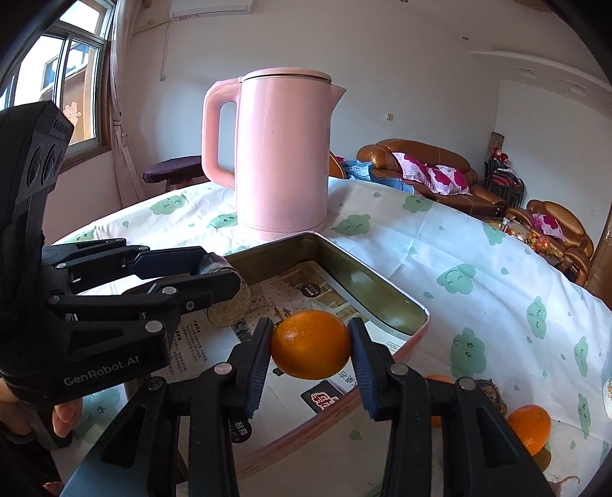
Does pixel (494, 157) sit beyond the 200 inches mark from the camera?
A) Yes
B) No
B) No
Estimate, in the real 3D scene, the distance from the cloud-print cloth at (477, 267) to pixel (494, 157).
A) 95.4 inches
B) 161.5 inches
B) 161.5 inches
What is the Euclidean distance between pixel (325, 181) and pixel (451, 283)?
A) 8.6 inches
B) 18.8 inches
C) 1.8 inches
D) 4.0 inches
A) 8.6 inches
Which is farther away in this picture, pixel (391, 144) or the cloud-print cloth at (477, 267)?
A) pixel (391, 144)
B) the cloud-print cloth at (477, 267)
A) pixel (391, 144)
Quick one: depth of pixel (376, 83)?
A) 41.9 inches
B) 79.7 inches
B) 79.7 inches
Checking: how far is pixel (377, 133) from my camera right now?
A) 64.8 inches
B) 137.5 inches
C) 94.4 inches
C) 94.4 inches
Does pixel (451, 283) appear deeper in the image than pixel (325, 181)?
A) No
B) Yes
A) No
